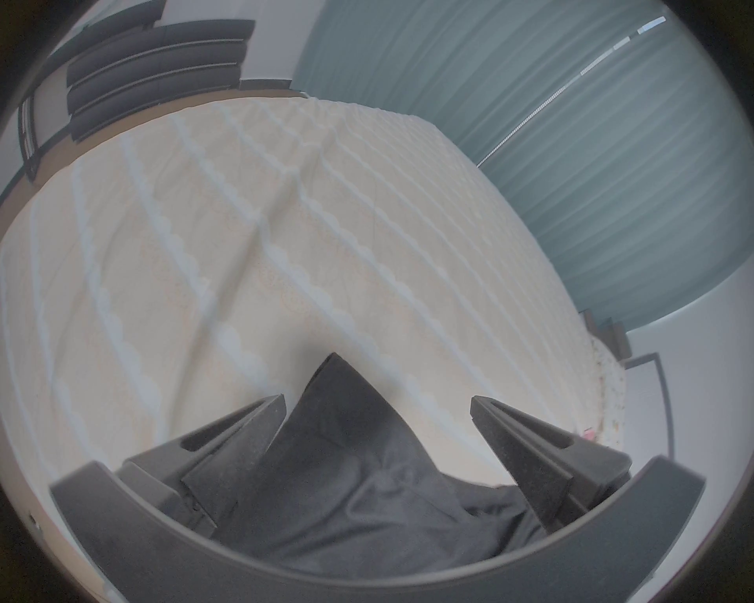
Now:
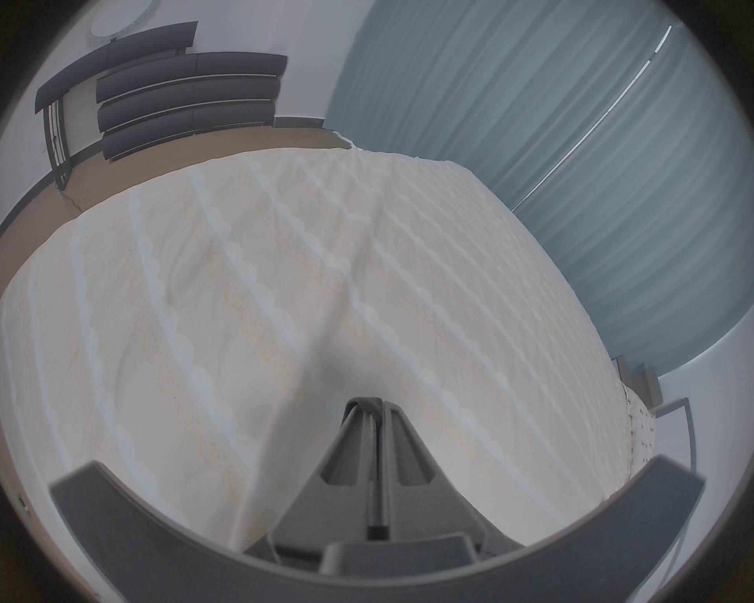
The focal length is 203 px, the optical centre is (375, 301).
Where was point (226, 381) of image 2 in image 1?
[197, 241]
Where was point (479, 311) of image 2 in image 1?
[421, 220]
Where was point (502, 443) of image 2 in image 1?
[445, 324]
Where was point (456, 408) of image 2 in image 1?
[393, 281]
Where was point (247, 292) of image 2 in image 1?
[219, 188]
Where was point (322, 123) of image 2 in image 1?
[289, 84]
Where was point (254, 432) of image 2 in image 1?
[215, 274]
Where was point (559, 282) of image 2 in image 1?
[520, 228]
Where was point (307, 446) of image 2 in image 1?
[256, 285]
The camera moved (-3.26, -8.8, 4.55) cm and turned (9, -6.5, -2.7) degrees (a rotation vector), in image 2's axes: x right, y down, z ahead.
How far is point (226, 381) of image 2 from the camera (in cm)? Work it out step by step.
In image 1: (197, 241)
Lens distortion: too large to triangulate
Estimated depth ≈ 11.1 cm
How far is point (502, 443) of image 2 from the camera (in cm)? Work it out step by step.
In image 1: (445, 324)
Lens distortion: too large to triangulate
Estimated depth ≈ 17.1 cm
